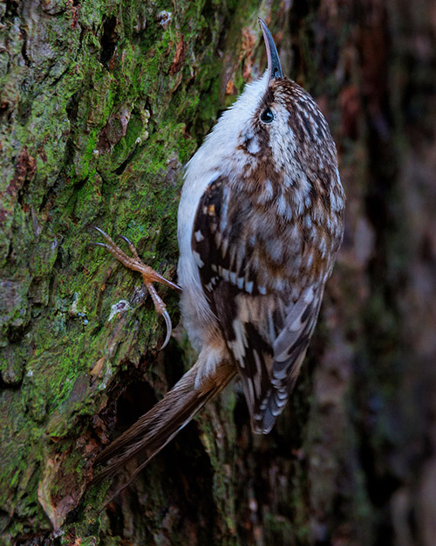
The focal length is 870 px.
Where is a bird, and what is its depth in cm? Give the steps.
Pixel: (245, 259)
Endpoints: (130, 480), (266, 25)
Span in pixels = √((266 - 130)² + (480 - 25)²) = 475 px
Real span ≈ 11.0 cm
Distance = focal length × real span / span in pixels = 870 × 11.0 / 475 = 20.1 cm
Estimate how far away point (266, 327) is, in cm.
20.2
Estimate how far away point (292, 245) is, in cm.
20.1
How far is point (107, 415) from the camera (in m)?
0.184
